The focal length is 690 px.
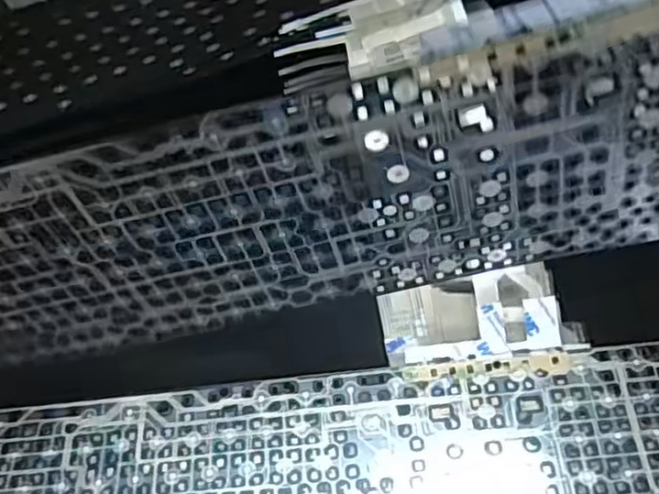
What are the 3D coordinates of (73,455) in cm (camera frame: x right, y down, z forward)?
(-13.3, 11.1, 35.4)

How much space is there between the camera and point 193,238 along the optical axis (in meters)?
0.300

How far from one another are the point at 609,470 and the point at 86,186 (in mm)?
265

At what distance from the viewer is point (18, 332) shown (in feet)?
1.117

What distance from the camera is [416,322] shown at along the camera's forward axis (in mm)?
394

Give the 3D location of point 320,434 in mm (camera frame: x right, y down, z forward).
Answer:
(-4, 97, 343)

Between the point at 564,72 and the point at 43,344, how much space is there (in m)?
0.273

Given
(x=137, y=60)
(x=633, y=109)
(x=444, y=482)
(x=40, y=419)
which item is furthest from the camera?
(x=137, y=60)

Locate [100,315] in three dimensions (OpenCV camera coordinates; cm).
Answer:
(-11.1, 3.5, 33.6)

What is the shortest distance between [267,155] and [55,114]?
0.219m

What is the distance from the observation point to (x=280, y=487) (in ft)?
1.080

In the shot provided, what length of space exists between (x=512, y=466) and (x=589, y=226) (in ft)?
0.390

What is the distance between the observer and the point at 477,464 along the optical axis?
1.065 feet

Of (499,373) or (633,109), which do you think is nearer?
(633,109)

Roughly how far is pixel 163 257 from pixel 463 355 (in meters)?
0.161

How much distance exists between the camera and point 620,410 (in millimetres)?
333

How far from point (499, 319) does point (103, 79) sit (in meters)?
0.282

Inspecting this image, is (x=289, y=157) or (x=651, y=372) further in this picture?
(x=651, y=372)

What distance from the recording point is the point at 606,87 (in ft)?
0.814

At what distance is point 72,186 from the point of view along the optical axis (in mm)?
276

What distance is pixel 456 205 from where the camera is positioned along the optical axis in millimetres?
292

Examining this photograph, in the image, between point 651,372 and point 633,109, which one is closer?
point 633,109

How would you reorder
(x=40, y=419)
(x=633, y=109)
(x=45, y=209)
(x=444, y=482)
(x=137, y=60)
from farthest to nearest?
(x=137, y=60)
(x=40, y=419)
(x=444, y=482)
(x=45, y=209)
(x=633, y=109)
